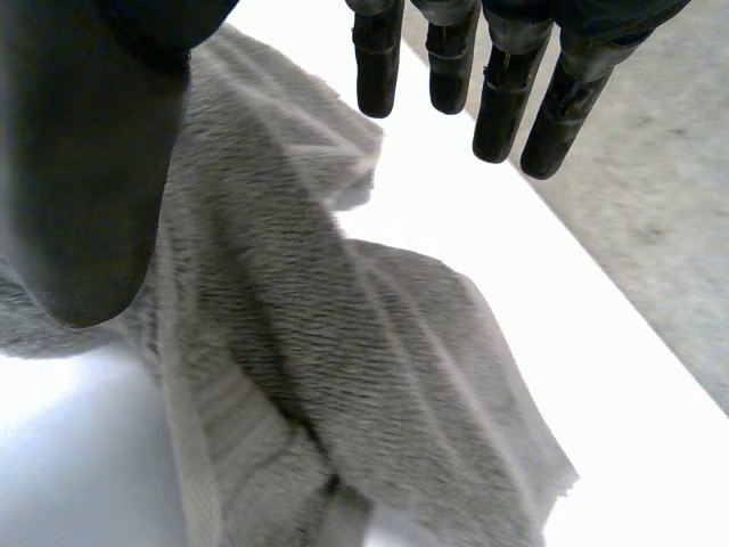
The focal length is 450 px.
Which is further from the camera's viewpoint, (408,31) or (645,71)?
(408,31)

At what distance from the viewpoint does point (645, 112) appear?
537mm

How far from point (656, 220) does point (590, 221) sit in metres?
0.075

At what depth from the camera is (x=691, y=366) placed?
0.545 m

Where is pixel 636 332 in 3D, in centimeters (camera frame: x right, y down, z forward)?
(32.1, 7.3, 51.8)

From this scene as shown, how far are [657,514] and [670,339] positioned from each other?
0.313 metres

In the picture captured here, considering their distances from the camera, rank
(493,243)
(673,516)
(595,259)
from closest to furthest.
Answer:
(673,516)
(493,243)
(595,259)

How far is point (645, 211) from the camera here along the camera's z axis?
553 millimetres

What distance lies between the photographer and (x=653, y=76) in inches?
20.76

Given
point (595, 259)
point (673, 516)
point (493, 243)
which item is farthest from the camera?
point (595, 259)

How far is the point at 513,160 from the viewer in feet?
2.118

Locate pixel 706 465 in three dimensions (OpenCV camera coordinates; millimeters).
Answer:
(317, 179, 408)

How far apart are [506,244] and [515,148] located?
0.248 meters

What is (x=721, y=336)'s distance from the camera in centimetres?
52.2

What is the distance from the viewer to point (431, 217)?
40.1cm

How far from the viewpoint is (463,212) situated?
17.50 inches

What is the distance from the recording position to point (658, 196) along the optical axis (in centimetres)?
54.2

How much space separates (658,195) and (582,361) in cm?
28.2

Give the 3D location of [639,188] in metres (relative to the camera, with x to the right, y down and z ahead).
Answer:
(0.347, -0.101, 0.554)

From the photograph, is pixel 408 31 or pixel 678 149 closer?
pixel 678 149

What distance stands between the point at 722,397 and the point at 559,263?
0.847 feet

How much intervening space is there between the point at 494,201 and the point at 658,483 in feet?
1.004

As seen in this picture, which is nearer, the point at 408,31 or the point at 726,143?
the point at 726,143
